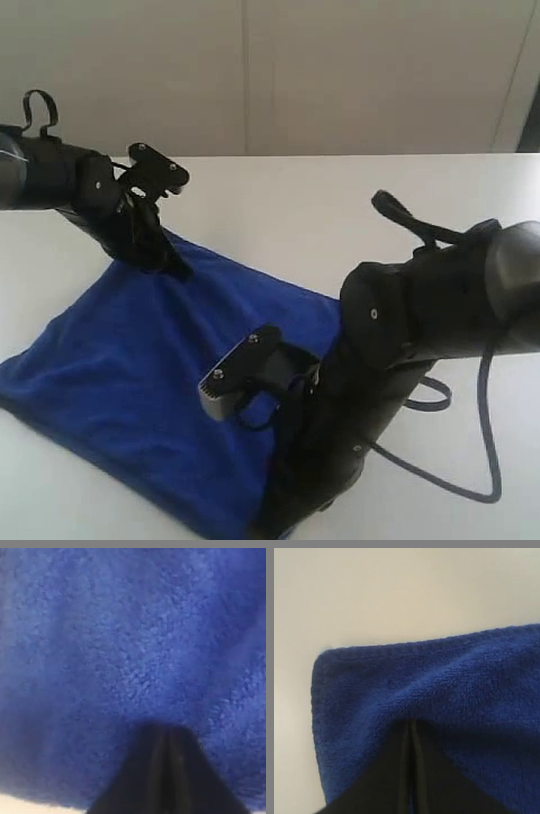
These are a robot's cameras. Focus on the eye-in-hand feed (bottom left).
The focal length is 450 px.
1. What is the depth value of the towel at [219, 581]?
~108 millimetres
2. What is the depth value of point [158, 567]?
~108 millimetres
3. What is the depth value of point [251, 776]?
~113 millimetres
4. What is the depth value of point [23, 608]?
~117 millimetres
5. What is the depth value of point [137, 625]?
~111 millimetres
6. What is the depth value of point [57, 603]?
~116 millimetres
